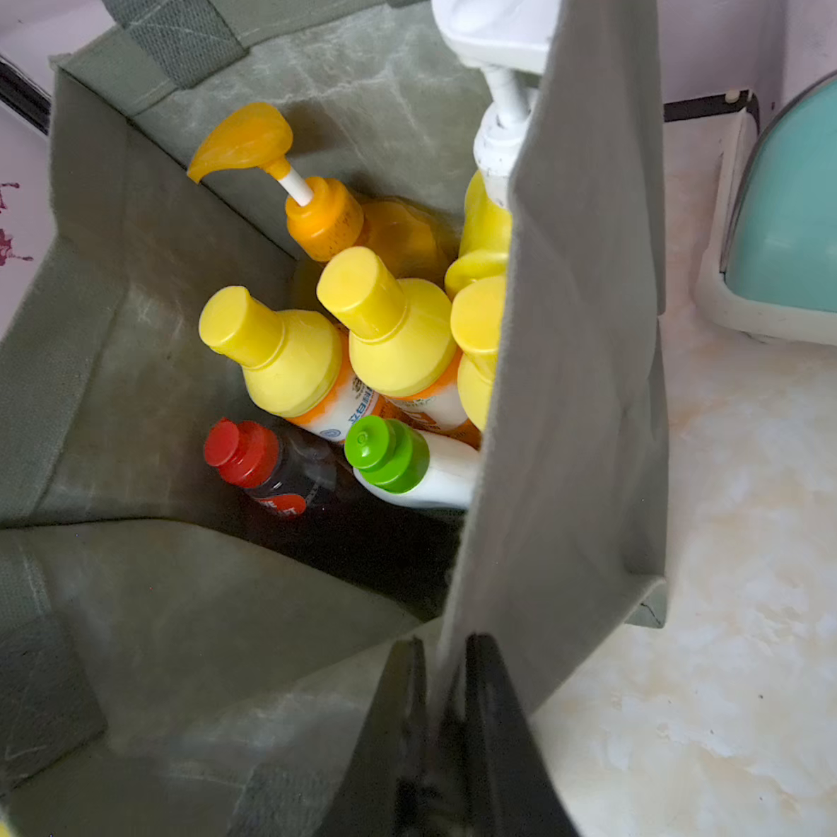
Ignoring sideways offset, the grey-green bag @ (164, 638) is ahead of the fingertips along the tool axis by 5.9 centimetres.
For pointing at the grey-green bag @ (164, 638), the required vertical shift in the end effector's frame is down.
